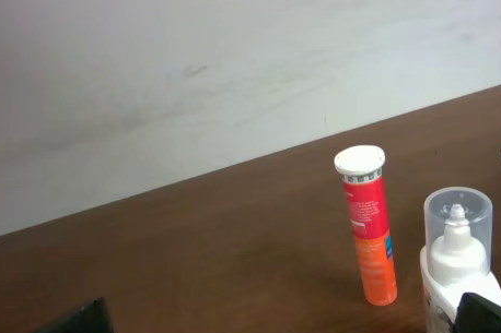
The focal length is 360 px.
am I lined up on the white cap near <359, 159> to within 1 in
No
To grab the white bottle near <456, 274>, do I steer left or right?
right
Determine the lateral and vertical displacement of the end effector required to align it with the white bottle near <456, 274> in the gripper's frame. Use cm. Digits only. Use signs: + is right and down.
8.7, 4.6
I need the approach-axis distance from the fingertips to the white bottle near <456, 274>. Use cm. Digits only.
7.2
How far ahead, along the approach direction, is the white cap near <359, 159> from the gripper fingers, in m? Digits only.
0.154
